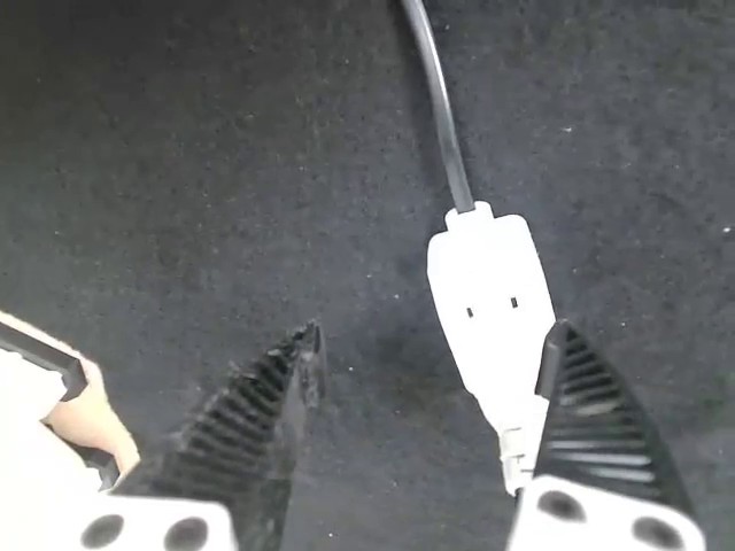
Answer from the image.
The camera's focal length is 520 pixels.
- How far is the white two-slot outlet socket at pixel (x=488, y=287) to the surface at (x=204, y=437) (cm)? Roughly is fine. Leave out the unit.
= 8
- Depth reading at the white two-slot outlet socket at pixel (x=488, y=287) (cm)? Roughly is fine. Leave out the unit.
= 14
- how far away is the surface at (x=131, y=75) from the surface at (x=302, y=355)
Use cm. Roughly is fine. Leave out the unit.
= 9
- How far off is the surface at (x=131, y=75) from whoever took this picture (cm)? Roughly is fine. Leave out the unit.
= 14
